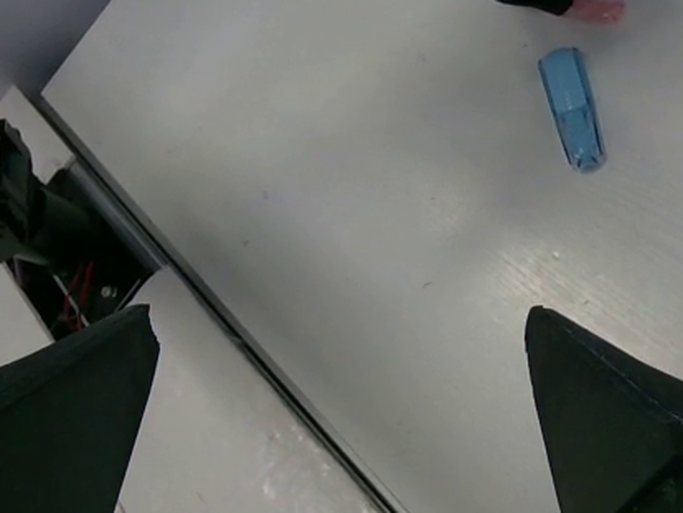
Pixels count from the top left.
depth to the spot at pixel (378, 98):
487 millimetres
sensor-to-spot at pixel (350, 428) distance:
412 millimetres
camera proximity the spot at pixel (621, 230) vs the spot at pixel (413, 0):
the spot at pixel (621, 230)
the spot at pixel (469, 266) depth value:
404 millimetres
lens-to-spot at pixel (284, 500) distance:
413 millimetres
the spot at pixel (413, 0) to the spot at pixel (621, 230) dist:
254 millimetres
